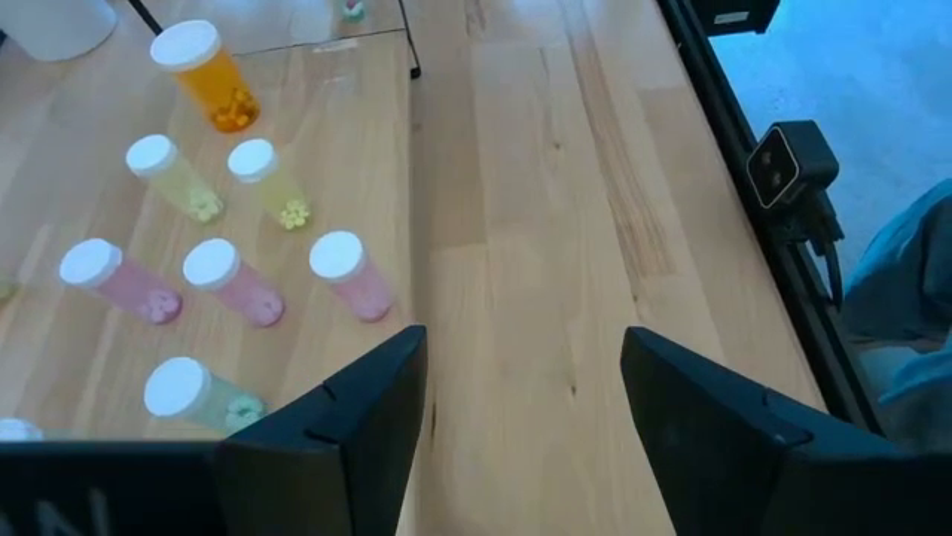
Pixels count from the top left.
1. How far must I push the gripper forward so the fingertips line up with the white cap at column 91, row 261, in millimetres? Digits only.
138
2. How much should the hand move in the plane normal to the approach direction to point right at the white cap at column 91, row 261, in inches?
left: 8.4 / down: 0.9
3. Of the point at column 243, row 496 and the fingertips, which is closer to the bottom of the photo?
the point at column 243, row 496
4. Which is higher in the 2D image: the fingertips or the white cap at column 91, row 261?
the white cap at column 91, row 261
